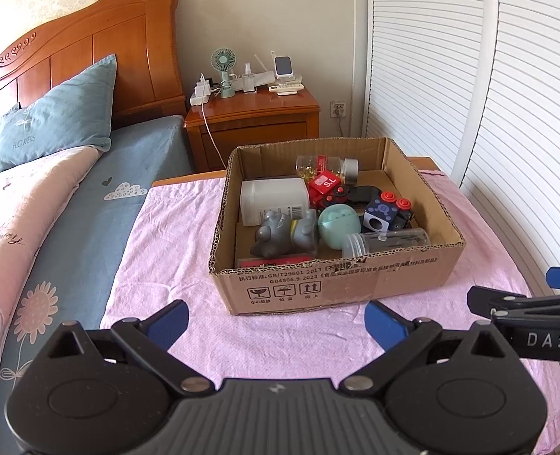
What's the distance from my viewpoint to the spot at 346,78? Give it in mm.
1197 mm
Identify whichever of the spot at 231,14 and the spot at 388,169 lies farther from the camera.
The spot at 231,14
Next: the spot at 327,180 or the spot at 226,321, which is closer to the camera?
The spot at 226,321
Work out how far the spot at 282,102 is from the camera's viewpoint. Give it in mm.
920 mm
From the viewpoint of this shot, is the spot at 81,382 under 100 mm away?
Yep
